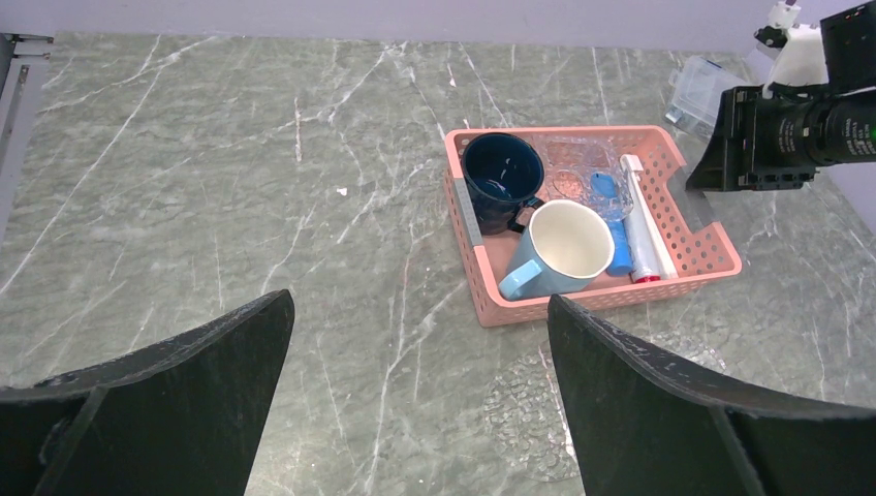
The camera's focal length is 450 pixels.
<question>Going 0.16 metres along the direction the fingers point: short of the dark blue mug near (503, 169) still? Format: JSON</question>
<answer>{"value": true}</answer>
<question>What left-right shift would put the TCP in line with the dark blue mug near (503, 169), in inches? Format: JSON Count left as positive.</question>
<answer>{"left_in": -3.1}</answer>
